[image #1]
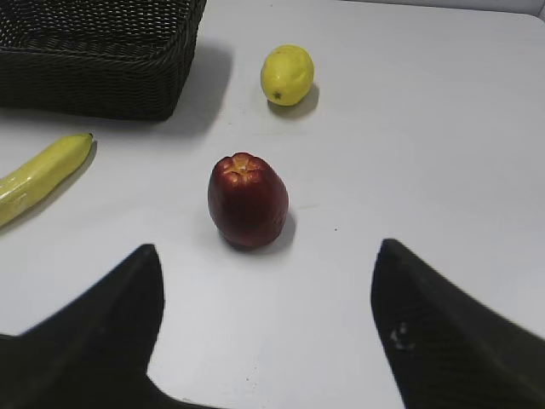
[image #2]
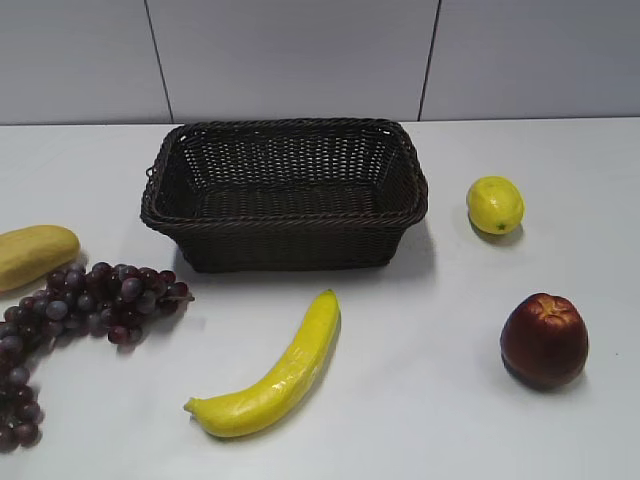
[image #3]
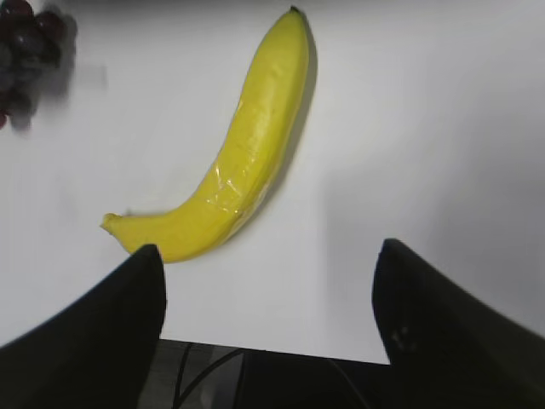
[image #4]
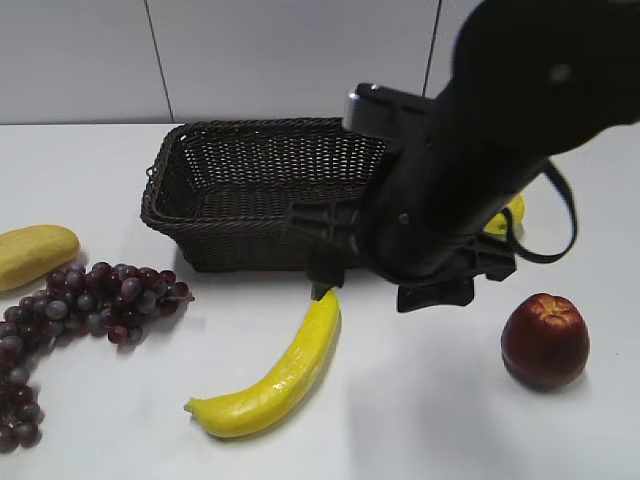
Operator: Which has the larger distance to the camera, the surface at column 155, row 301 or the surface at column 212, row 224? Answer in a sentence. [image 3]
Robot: It's the surface at column 212, row 224.
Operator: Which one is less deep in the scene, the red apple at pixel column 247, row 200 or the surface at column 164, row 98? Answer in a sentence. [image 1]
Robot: I'd say the red apple at pixel column 247, row 200.
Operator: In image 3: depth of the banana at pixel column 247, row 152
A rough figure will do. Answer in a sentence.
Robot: The banana at pixel column 247, row 152 sits about 23 centimetres away.
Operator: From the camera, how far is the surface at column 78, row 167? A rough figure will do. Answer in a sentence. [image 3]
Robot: The depth is 31 centimetres.
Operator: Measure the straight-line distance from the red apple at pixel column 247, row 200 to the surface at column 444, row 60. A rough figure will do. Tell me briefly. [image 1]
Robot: Roughly 38 centimetres.
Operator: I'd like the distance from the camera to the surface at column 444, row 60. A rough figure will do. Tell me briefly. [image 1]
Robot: Around 56 centimetres.
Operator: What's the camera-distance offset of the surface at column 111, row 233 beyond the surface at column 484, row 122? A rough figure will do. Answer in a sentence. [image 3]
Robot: The surface at column 111, row 233 sits 6 centimetres further back.
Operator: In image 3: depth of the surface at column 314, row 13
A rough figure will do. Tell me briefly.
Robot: About 24 centimetres.
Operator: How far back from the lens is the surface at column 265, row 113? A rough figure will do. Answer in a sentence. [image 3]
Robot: The surface at column 265, row 113 sits about 23 centimetres away.
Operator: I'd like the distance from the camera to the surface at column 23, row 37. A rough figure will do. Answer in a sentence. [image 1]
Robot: It's 59 centimetres away.
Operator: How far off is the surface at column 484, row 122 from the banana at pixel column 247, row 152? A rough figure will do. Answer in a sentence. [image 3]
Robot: I'd say 13 centimetres.
